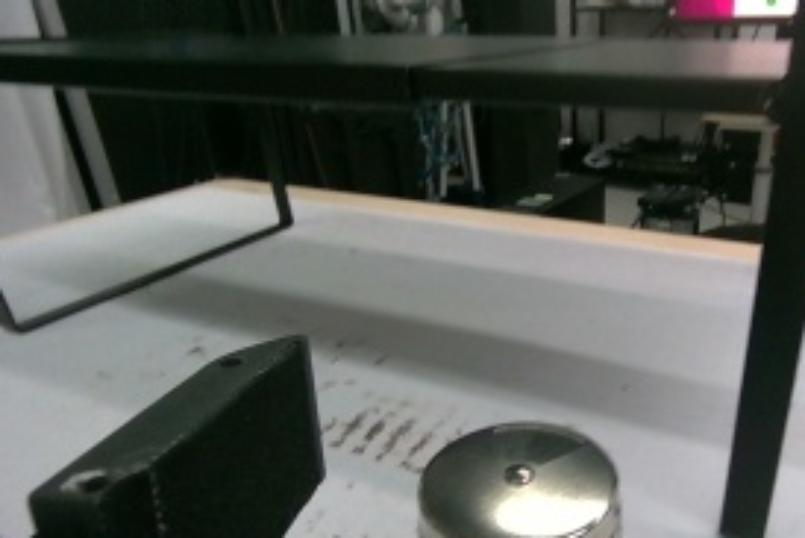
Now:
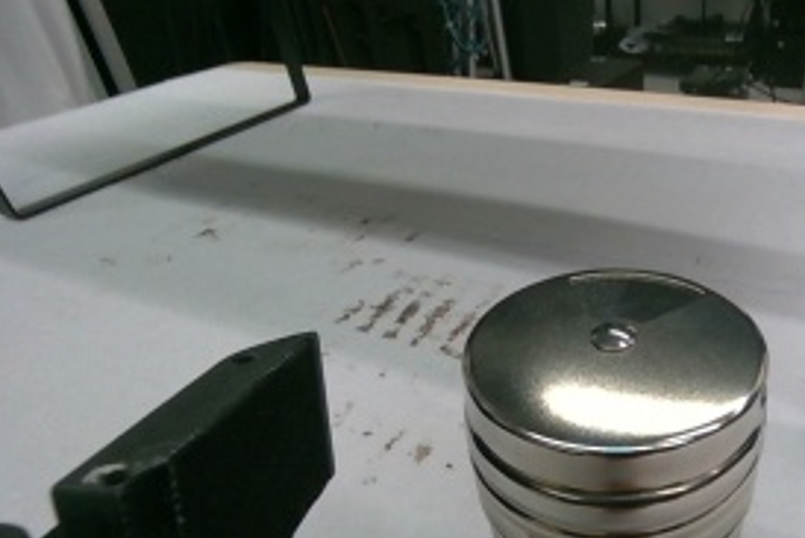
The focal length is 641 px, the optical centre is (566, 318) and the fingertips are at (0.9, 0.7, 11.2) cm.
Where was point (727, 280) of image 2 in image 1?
[647, 407]
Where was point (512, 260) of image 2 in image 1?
[467, 384]
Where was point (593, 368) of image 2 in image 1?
[504, 495]
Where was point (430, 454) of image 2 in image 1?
out of view
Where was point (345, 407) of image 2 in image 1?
[316, 514]
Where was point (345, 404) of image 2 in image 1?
[316, 512]
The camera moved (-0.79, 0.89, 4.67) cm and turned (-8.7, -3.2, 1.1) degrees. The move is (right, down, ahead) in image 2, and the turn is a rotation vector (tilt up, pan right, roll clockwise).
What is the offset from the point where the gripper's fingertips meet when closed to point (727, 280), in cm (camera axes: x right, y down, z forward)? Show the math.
Match in image 1: (647, 407)
Lens distortion: small
With the camera's turn undone = (647, 407) rotated by (8.7, 3.2, -1.1) degrees = (684, 308)
Parallax in x = 684 - 727 = -43 px
Pixels from centre = 684 - 566 = 118 px
Depth = (focal length * move right - pixels from centre * move ahead) / parallax = (641 * (-0.79) - 118 * 4.67) / (-43) = (-506.39 - 551.06) / (-43) = -1057.45 / (-43) = 24.6 cm
Right of the camera = (x - centre x) * depth / focal length = (727 - 566) * 24.6 / 641 = 6.2 cm
Down from the camera = (y - centre y) * depth / focal length = (280 - 318) * 24.6 / 641 = -1.5 cm
From the fingertips = (right, down, depth) - fingertips = (6.2, -1.5, 24.6) - (0.9, 0.7, 11.2) = (5.3, -2.2, 13.4) cm
Between the fingers? no
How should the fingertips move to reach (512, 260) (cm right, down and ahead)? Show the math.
Match in image 1: (467, 384)
Lens distortion: small
With the camera's turn undone = (467, 384) rotated by (8.7, 3.2, -1.1) degrees = (504, 288)
Parallax in y = 288 - 260 = 28 px
Pixels from centre = 288 - 318 = -30 px
Depth = (focal length * move down - pixels from centre * move ahead) / parallax = (641 * 0.89 - (-30) * 4.67) / 28 = (570.49 - (-140.1)) / 28 = 710.59 / 28 = 25.4 cm
Right of the camera = (x - centre x) * depth / focal length = (512 - 566) * 25.4 / 641 = -2.1 cm
Down from the camera = (y - centre y) * depth / focal length = (260 - 318) * 25.4 / 641 = -2.3 cm
From the fingertips = (right, down, depth) - fingertips = (-2.1, -2.3, 25.4) - (0.9, 0.7, 11.2) = (-3.0, -3.0, 14.2) cm
Between the fingers? no
